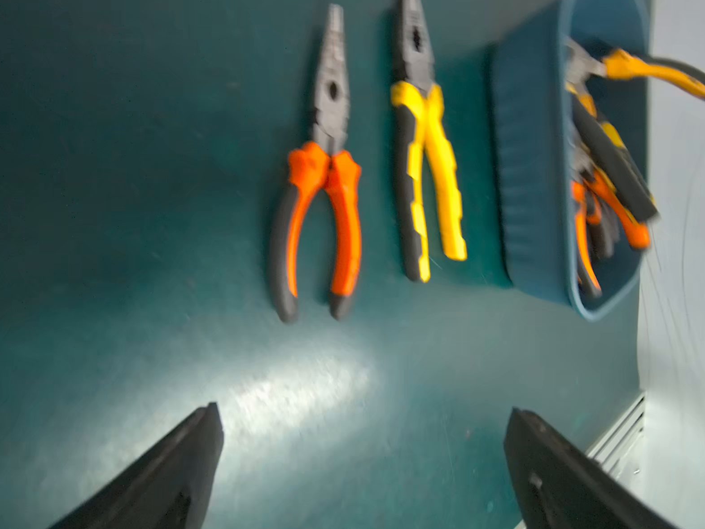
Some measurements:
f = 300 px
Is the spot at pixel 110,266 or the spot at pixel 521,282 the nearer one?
The spot at pixel 110,266
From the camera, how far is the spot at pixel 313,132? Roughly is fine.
~16 cm
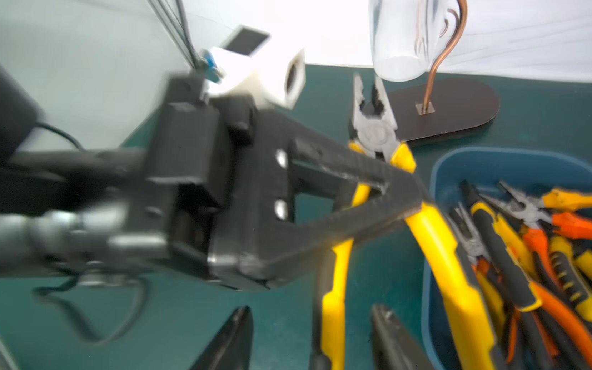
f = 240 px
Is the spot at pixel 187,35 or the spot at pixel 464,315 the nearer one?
The spot at pixel 464,315
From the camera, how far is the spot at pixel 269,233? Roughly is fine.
~8 cm
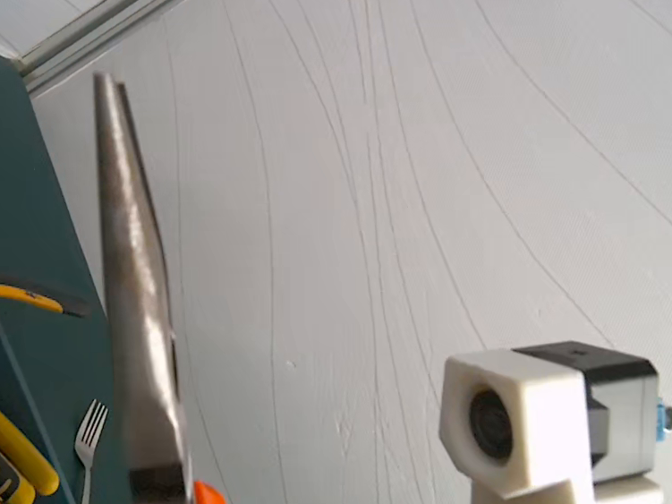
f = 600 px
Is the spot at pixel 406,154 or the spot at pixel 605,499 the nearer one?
The spot at pixel 605,499
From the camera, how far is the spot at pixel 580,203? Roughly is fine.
~58 cm
